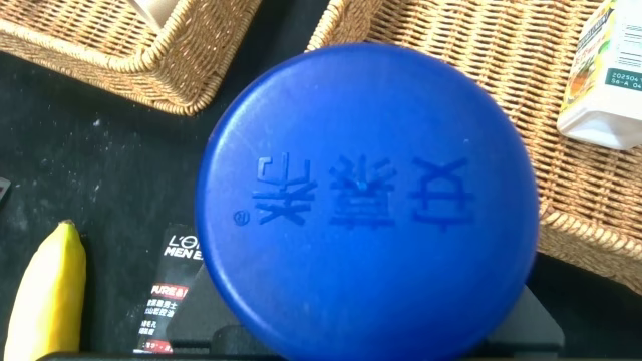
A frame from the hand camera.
measured depth of the spot at (589, 188): 19.5 centimeters.
lens-to-spot at (232, 84) distance: 25.0 centimeters.
larger camera distance the spot at (56, 248) or the spot at (212, 228): The spot at (56, 248).
the spot at (461, 36) compared to the spot at (617, 260), nearer: The spot at (617, 260).
depth reading for the spot at (179, 67): 21.4 centimeters.
d(the spot at (179, 67), the spot at (461, 36)): 19.5 centimeters.
